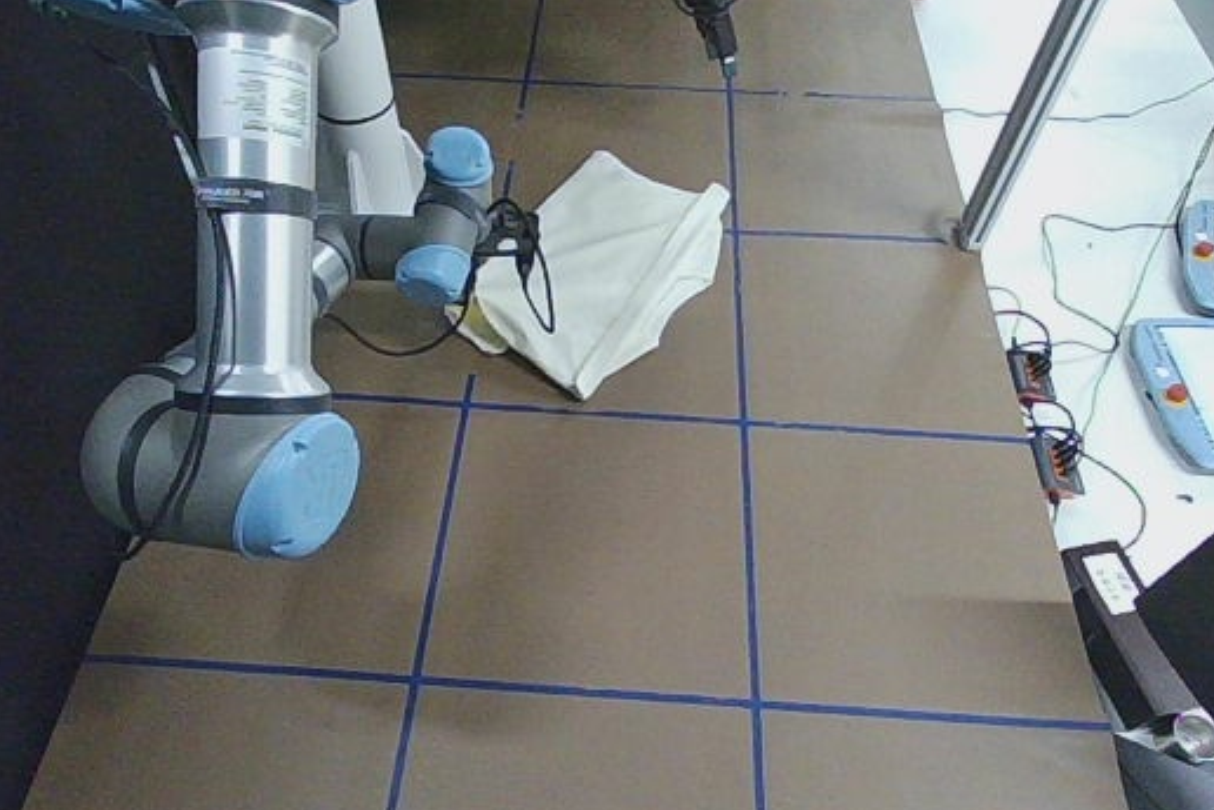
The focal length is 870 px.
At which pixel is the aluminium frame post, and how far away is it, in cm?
(1036, 118), 122.5 cm
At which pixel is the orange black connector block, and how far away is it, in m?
(1031, 370), 1.374 m
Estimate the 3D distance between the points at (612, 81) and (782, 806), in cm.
134.9
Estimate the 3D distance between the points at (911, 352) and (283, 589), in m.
0.954
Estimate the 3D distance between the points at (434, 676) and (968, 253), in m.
1.069
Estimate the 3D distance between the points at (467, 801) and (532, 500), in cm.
38.3
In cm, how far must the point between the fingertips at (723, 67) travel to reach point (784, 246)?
31.6
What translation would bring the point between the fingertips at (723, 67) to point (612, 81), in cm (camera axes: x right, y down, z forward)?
-17.5, -8.2, 25.8
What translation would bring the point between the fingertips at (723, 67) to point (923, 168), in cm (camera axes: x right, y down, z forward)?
37.7, 13.4, 11.1
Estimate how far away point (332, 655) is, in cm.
103.7
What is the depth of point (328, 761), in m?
0.966
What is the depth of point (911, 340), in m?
1.323
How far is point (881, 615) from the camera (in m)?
1.066
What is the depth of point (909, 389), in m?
1.269
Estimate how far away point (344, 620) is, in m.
1.059
